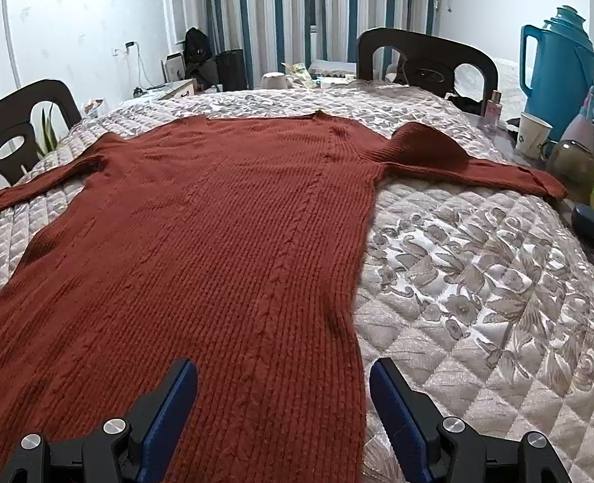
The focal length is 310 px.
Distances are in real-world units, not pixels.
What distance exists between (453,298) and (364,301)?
0.210 ft

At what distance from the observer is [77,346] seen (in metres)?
0.142

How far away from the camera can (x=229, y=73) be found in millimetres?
3457

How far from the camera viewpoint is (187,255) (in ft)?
0.680

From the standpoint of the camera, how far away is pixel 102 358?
0.457 feet

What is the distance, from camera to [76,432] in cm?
10.3

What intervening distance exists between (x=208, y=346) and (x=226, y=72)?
404.6 cm

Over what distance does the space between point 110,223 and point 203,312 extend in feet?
0.483

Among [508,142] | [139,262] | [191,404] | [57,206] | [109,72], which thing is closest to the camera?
[191,404]

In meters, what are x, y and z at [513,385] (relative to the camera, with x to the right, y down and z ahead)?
(0.129, 0.079, 0.135)

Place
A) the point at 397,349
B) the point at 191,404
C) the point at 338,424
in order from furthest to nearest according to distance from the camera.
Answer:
the point at 397,349
the point at 338,424
the point at 191,404

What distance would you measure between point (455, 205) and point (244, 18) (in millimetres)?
4367

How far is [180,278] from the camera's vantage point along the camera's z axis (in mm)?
189

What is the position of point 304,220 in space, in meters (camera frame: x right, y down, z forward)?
(0.006, -0.016, 0.236)

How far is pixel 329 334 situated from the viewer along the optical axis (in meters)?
0.158

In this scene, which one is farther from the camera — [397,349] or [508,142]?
[508,142]

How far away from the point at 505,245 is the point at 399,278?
4.82 inches

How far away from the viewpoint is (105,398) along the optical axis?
122mm

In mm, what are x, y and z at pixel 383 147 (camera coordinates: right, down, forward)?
(97, -107, 327)

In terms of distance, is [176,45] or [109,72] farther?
[176,45]

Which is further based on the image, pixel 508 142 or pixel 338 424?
pixel 508 142

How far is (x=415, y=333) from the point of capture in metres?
0.168

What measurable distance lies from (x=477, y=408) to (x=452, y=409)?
1.6cm
